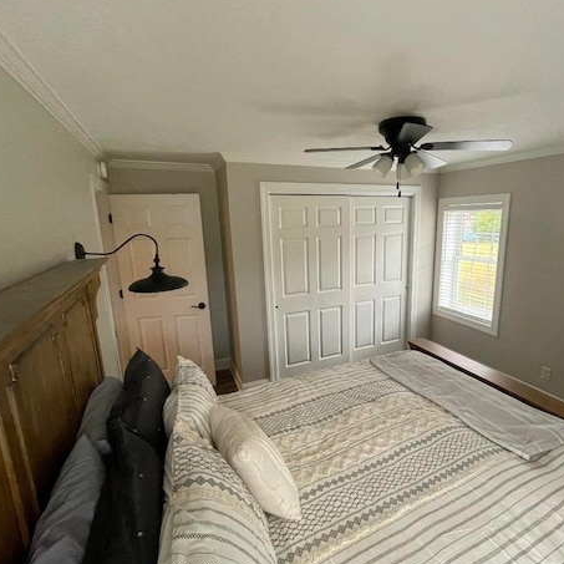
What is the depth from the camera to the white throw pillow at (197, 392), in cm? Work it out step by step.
Edge pixels: (178, 356), (210, 439)
True size across the view ~ 40.3 cm
Size in the image = sqrt((210 - 178)**2 + (439 - 356)**2) = 89 px
Focal length ~ 310 px
Depth = focal length * true size / size in the image = 310 * 40.3 / 89 = 140.4 cm
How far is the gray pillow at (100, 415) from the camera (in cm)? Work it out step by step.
Edge pixels: (112, 376), (97, 450)
True size across the view ~ 30.5 cm
Size in the image = sqrt((112 - 97)**2 + (450 - 376)**2) = 76 px
Depth = focal length * true size / size in the image = 310 * 30.5 / 76 = 124.4 cm
